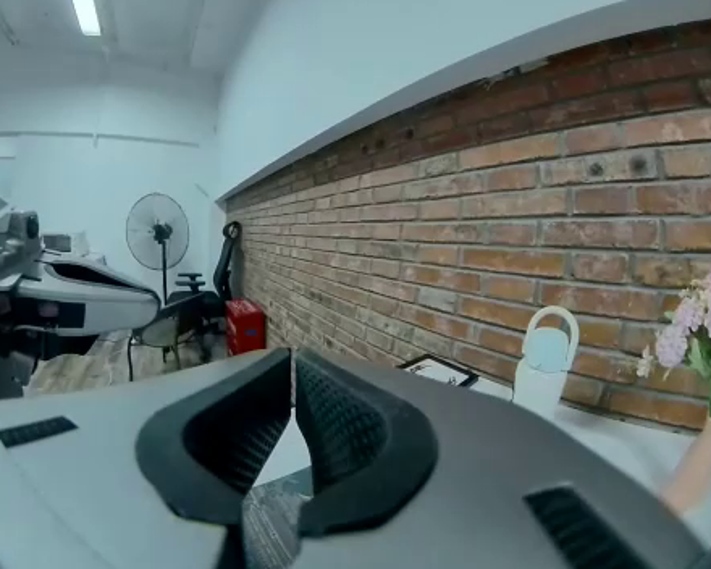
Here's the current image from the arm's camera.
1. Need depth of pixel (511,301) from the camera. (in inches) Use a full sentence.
Pixel (511,301) lies at roughly 20.5in from the camera.
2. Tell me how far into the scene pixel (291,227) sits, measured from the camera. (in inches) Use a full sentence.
Along the camera's viewing axis, pixel (291,227) is 49.0in out.
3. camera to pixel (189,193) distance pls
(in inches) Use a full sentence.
From the lens, pixel (189,193) is about 88.3in away.
